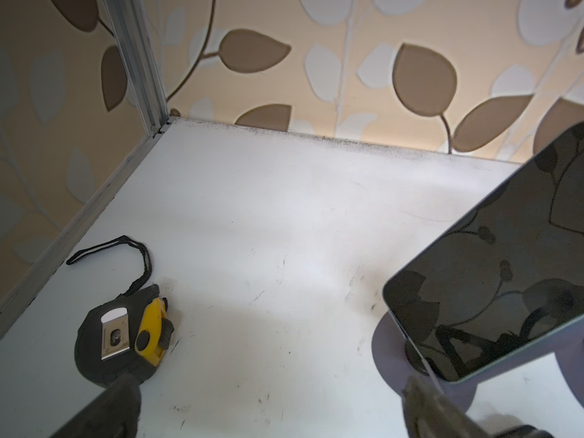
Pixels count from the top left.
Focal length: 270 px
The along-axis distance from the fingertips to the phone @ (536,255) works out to 6 centimetres.
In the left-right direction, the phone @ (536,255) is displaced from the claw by 14 centimetres to the right.
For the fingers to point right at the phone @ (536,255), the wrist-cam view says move up.
